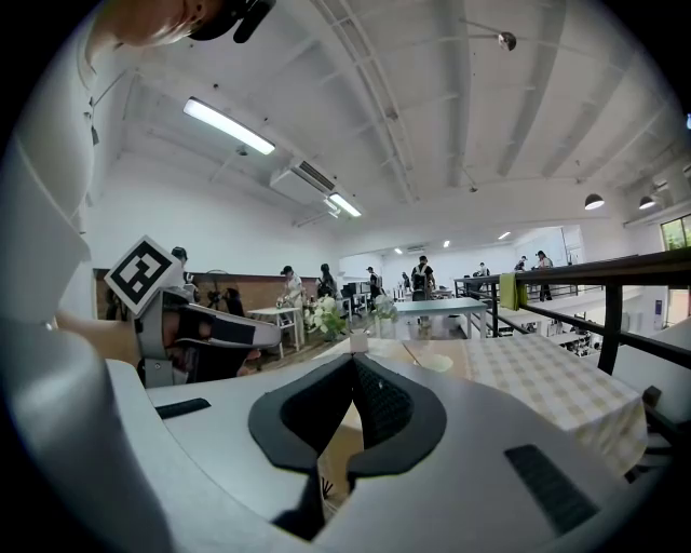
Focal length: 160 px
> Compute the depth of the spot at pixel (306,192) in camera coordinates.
2.37 m.
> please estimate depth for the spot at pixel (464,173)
2.66 m.
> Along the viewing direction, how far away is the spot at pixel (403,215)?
3.92 m.
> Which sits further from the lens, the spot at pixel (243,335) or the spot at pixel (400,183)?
The spot at pixel (400,183).
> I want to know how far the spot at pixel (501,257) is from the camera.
3.46 m.
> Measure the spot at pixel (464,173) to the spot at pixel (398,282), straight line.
3.11 m.
